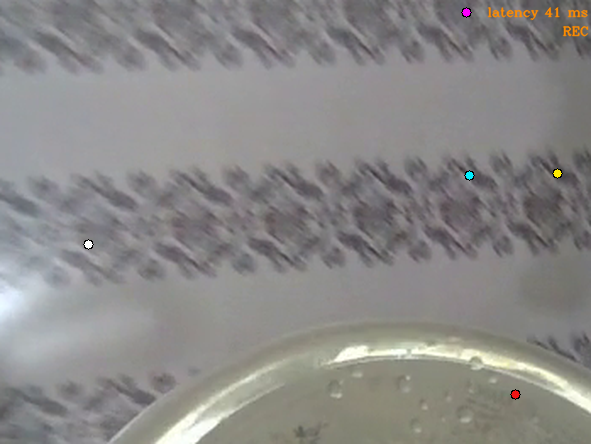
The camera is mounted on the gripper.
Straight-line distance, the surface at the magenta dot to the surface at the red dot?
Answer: My estimate is 40.7 cm.
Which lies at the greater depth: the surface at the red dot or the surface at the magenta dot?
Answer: Farther: the surface at the magenta dot
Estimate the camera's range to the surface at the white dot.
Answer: Somewhere near 45.0 cm.
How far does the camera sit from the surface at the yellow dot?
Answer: 45.0 cm, roughly.
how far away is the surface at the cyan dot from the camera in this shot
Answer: 45.0 cm from the camera.
